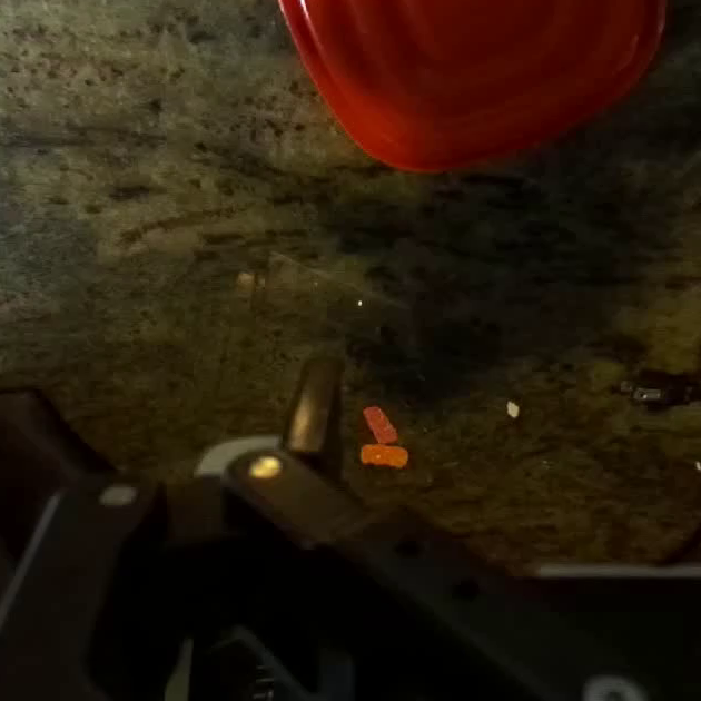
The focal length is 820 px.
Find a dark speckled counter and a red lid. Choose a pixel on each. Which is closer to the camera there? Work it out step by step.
Dark speckled counter: at (77, 190), depth ≈ 39.4 cm
Red lid: at (465, 21), depth ≈ 35.1 cm
Depths: 35.1 < 39.4
Closer to the camera: red lid
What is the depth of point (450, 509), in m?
0.542
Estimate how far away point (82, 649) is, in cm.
8.2
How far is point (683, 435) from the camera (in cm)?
52.0
